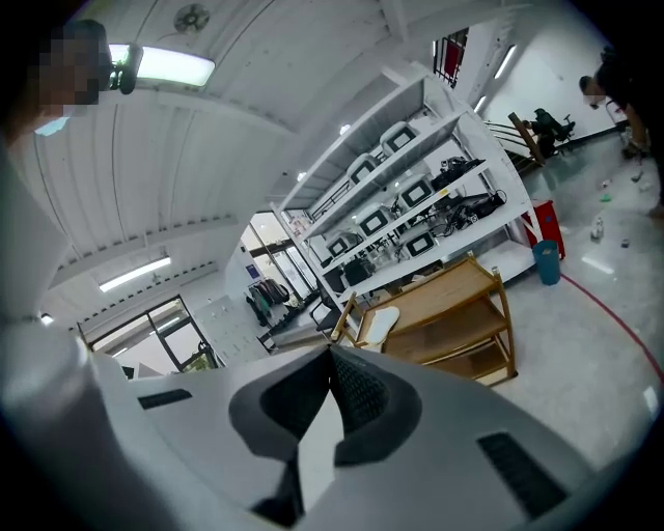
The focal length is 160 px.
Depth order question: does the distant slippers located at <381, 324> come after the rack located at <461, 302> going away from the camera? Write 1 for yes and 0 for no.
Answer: 1
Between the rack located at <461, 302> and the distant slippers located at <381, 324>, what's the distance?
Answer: 32 centimetres
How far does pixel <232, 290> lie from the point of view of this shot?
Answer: 390 centimetres
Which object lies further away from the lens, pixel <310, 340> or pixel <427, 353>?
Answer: pixel <310, 340>
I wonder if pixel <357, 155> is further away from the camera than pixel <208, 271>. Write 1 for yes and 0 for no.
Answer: 0
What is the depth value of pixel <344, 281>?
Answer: 205 centimetres
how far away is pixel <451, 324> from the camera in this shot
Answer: 65 centimetres
